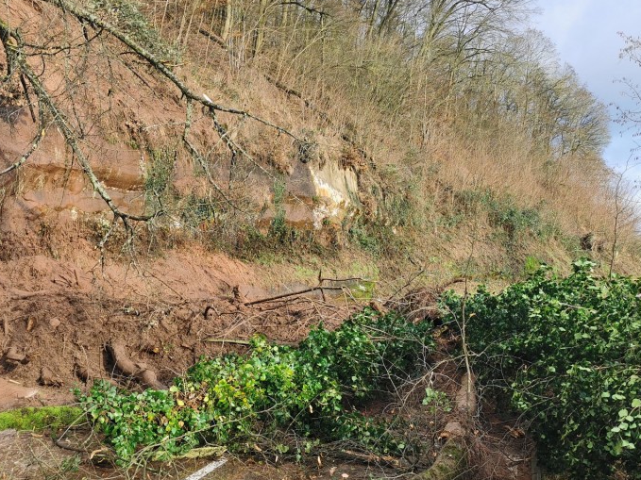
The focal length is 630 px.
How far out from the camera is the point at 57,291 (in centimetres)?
999

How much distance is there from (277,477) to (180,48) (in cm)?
1371

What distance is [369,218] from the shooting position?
67.8 feet

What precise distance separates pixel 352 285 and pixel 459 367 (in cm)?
1016

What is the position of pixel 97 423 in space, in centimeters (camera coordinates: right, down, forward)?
(-233, 193, 638)

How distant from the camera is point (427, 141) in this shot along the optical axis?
88.3ft

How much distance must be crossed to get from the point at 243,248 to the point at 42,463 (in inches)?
437

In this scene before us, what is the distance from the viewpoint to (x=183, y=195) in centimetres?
1456

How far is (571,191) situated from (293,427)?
31.1 metres

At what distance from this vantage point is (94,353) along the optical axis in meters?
8.90

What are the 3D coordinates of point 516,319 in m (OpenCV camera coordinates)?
(2.55, 1.04, 8.48)

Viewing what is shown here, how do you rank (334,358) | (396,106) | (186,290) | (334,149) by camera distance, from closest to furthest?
(334,358), (186,290), (334,149), (396,106)

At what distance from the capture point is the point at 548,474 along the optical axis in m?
6.83

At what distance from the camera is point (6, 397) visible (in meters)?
7.35

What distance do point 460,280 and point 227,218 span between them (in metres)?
5.91

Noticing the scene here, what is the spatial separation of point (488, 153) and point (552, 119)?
1273cm

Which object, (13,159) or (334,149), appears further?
(334,149)

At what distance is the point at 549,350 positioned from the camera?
24.4 ft

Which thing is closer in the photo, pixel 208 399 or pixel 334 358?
pixel 208 399

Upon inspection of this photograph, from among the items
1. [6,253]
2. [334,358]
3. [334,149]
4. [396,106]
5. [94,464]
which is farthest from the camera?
[396,106]

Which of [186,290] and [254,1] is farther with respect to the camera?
[254,1]

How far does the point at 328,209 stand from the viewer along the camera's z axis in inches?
741

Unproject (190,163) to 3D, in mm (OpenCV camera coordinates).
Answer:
(-3150, -1848, 14916)
